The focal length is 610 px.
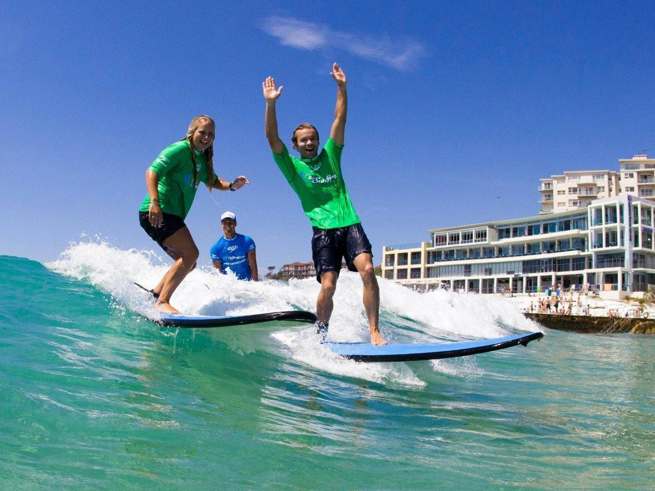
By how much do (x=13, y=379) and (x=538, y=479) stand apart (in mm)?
3641

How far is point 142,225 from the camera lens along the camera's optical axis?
6.82 metres

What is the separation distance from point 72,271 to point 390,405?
8373 mm

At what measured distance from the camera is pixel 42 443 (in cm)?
334

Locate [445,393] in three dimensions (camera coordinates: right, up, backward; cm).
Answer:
(122, -152, -621)

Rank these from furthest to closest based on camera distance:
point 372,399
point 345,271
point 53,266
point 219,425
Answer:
point 345,271 → point 53,266 → point 372,399 → point 219,425

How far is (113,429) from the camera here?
11.8 ft

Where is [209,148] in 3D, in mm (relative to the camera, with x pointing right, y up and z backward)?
(-1315, 1096, -6937)

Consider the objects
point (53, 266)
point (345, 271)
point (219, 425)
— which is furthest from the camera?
point (345, 271)

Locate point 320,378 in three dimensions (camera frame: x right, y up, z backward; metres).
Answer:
(-0.06, -1.34, -6.21)

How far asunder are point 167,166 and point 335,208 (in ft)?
6.13

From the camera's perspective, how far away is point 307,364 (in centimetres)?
674

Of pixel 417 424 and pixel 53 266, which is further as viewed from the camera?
pixel 53 266

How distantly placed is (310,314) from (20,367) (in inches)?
107

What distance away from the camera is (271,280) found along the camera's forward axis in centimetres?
1298

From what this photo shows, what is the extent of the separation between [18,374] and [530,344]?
539 inches

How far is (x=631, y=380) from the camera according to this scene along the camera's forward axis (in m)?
8.43

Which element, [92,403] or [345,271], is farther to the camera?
[345,271]

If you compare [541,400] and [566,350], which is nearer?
[541,400]

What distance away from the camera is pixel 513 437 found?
14.0 feet

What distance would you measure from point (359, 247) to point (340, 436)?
2414 mm

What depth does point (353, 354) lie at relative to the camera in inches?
230

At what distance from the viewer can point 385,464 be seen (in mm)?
3417
